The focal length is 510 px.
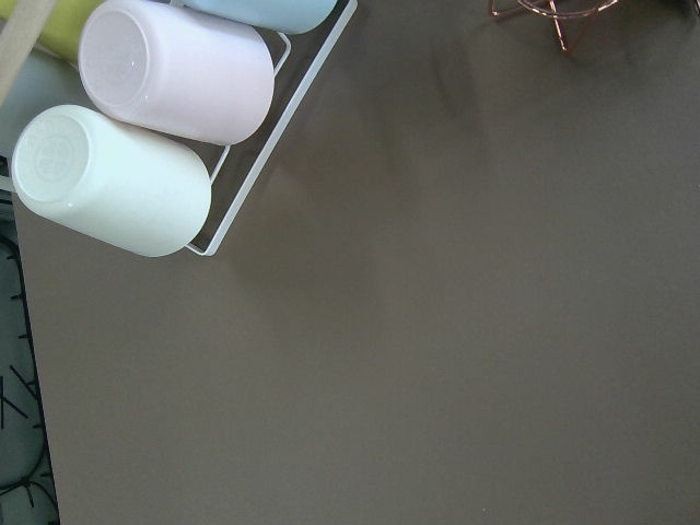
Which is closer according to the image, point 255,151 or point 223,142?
point 223,142

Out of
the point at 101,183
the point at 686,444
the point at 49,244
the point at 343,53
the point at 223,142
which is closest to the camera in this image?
the point at 101,183

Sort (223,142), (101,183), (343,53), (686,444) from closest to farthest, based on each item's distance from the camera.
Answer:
(101,183) < (223,142) < (686,444) < (343,53)

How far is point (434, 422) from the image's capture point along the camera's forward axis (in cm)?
37.1

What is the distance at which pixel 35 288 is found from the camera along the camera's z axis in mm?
442

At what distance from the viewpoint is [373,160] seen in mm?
386

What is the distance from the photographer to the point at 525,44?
0.367 meters

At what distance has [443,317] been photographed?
14.66 inches

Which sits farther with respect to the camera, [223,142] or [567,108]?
[567,108]

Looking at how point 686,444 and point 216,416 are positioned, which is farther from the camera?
point 216,416

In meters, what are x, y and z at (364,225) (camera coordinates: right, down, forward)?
(0.011, -0.030, 0.386)

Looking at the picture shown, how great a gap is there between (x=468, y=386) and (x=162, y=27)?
0.295 metres

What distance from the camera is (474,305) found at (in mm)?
368

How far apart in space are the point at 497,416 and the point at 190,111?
284mm

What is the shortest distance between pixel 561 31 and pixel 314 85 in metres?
0.184

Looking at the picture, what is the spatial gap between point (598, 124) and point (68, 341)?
45.3cm

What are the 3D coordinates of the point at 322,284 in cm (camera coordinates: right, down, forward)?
(-2.2, 1.5, 39.1)

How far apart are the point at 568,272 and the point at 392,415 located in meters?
0.163

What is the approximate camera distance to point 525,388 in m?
0.360

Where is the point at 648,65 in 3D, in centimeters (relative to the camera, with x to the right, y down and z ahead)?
(20.6, -13.9, 35.1)

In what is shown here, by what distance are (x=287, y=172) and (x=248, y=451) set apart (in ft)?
0.724

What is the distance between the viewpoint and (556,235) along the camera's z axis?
14.13 inches

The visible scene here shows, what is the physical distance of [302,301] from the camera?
0.394 meters
